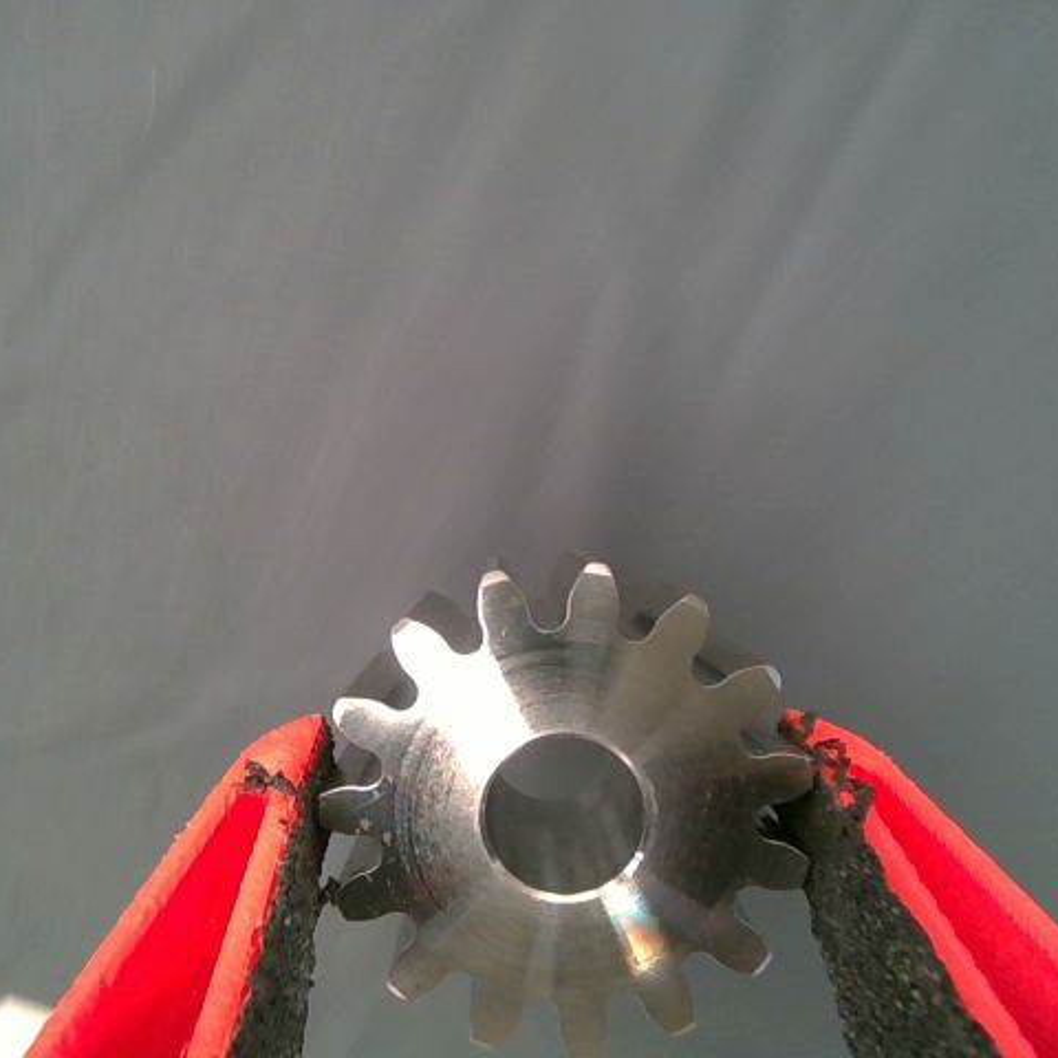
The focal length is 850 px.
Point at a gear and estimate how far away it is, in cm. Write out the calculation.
Position in the image: (574, 891)
Edges: (322, 796), (760, 818)
Span in the image = sqrt((760 - 322)**2 + (818 - 796)**2) = 439 px
Actual span ~ 4.3 cm
Depth = focal length * actual span / span in the image = 850 * 4.3 / 439 = 8.3 cm
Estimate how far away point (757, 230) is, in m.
0.215
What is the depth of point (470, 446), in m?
0.223
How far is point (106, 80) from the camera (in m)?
0.198
